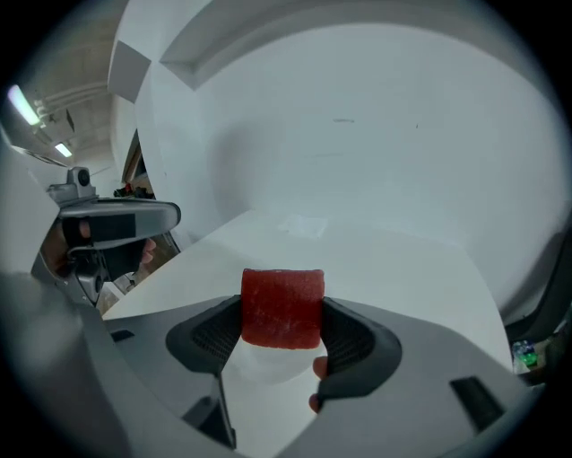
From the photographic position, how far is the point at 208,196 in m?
0.608

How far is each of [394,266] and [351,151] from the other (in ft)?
0.923

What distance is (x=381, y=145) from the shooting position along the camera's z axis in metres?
0.248

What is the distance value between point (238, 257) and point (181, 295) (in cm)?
15.1

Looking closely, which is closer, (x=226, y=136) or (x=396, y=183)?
(x=396, y=183)

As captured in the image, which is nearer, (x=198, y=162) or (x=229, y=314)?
(x=229, y=314)

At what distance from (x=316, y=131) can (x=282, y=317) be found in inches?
15.26

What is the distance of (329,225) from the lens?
379 mm

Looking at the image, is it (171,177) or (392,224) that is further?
(171,177)

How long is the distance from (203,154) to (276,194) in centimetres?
42.0

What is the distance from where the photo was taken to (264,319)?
3.84 inches

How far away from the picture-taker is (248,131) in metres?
0.379

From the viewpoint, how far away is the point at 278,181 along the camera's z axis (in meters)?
0.426

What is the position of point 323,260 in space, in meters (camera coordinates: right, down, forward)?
(0.078, 0.067, 0.275)

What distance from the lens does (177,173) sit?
0.451m

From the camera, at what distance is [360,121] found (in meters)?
0.241

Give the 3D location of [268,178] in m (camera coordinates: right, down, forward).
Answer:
(-0.059, -0.170, 0.437)

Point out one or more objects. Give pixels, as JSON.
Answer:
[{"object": "plate", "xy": [260, 358]}]
